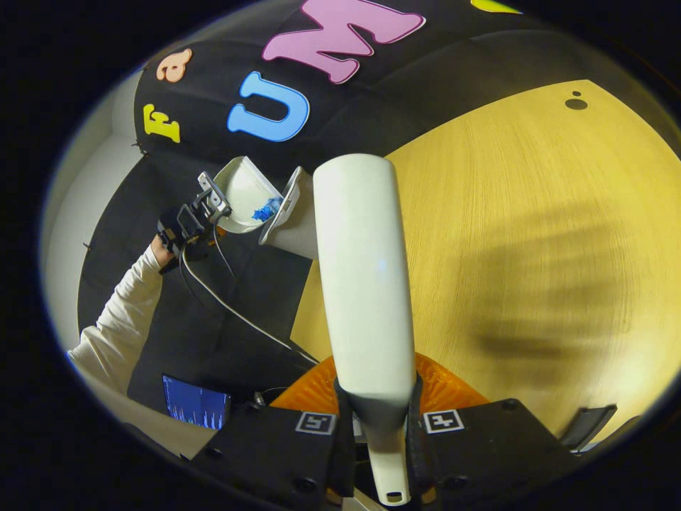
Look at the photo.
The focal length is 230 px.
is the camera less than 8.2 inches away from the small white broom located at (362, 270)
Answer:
Yes.
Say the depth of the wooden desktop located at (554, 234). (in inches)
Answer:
Somewhere near 7.4 inches.
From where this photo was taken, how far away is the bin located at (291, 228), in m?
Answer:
Around 0.449 metres.
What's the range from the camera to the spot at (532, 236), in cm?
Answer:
The camera is 21.9 centimetres from the spot at (532, 236).
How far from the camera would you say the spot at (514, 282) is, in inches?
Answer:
Roughly 8.9 inches from the viewpoint.
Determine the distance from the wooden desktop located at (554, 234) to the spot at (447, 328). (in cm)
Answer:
Roughly 21.6 centimetres in a straight line.
